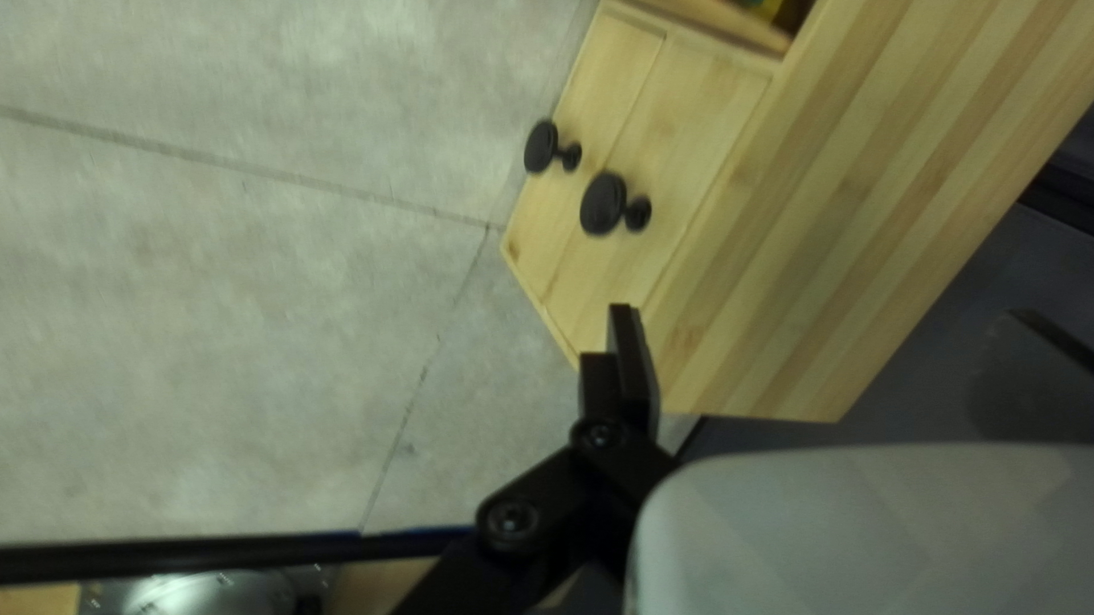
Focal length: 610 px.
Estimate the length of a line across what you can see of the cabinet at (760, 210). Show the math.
Real size ≈ 26.8 cm
Edges: (514, 210), (1006, 210)
Size in pixels = 1006 - 514 = 492 px
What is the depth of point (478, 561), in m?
0.093
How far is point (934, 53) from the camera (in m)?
0.241
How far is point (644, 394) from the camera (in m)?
0.113
